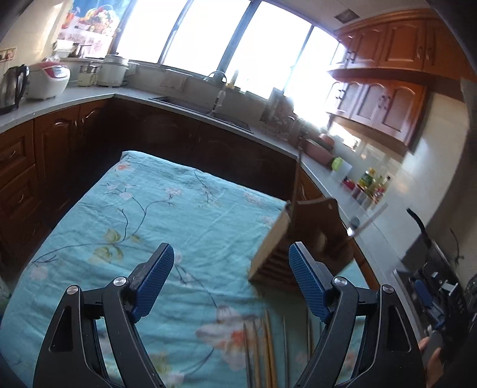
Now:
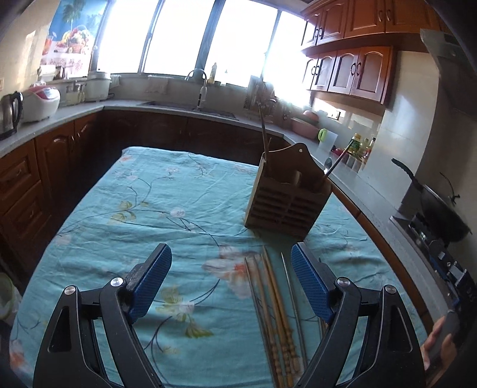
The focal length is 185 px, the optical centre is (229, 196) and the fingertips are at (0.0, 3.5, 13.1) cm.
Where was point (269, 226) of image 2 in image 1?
[274, 285]
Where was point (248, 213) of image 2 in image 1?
[255, 269]
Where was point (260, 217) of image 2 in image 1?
[269, 275]
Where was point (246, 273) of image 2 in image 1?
[243, 341]
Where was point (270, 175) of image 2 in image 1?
[292, 235]
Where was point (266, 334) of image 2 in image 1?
out of view
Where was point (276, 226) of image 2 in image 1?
[282, 286]
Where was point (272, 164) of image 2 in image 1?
[296, 219]
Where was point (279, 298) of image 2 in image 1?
[273, 368]
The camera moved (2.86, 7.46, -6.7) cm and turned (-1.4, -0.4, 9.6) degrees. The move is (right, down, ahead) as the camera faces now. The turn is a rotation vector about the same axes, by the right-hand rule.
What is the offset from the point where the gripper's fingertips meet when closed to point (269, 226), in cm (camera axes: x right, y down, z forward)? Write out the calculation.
In image 1: (274, 285)
Lens distortion: too large to triangulate
Estimated depth: about 36.9 cm
Right of the camera: about 8.1 cm
Down from the camera: about 6.3 cm
From the fingertips = (right, down, depth) - fingertips = (8.1, 6.3, 36.9) - (0.0, 3.5, 13.1) = (8.1, 2.8, 23.8) cm
Is that point where the fingertips would close? no
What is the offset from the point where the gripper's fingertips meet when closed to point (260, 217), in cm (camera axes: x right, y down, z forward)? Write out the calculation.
In image 1: (269, 275)
Lens distortion: too large to triangulate
Estimated depth: about 36.0 cm
Right of the camera = (x - centre x) * depth / focal length = (260 - 229) * 36.0 / 185 = 6.0 cm
Down from the camera = (y - centre y) * depth / focal length = (217 - 196) * 36.0 / 185 = 4.1 cm
From the fingertips = (right, down, depth) - fingertips = (6.0, 4.1, 36.0) - (0.0, 3.5, 13.1) = (6.0, 0.6, 22.9) cm
Is that point where the fingertips would close? no
